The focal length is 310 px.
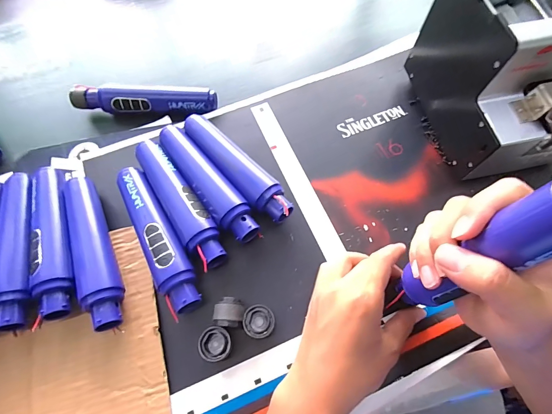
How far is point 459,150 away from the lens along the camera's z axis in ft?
1.218

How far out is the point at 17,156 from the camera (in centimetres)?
41.8

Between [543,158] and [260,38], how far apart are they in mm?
583

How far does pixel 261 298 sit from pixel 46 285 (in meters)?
0.205

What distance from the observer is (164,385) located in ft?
0.948

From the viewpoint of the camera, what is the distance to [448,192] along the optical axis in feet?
1.197

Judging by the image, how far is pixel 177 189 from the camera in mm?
346

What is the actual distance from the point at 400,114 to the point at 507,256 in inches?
11.02

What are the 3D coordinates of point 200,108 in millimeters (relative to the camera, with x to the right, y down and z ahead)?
(-101, -131, 416)

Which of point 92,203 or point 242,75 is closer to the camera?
point 92,203

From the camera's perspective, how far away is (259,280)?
0.340 m

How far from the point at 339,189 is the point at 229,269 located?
157 millimetres

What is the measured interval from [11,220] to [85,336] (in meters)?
0.154

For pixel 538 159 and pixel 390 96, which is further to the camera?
pixel 390 96

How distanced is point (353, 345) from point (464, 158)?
0.254 m

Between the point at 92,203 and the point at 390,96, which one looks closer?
the point at 92,203

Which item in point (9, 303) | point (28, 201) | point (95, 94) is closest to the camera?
point (9, 303)

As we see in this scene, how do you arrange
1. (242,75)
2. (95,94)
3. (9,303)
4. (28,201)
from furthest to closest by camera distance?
1. (242,75)
2. (95,94)
3. (28,201)
4. (9,303)

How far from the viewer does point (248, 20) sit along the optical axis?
68.3cm

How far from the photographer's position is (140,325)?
308mm

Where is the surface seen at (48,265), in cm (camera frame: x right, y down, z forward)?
(-22.4, 5.8, 30.8)

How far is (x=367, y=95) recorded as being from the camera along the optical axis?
42.9 cm

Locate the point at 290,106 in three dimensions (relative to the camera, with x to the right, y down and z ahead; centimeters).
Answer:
(2.0, -13.5, 42.3)
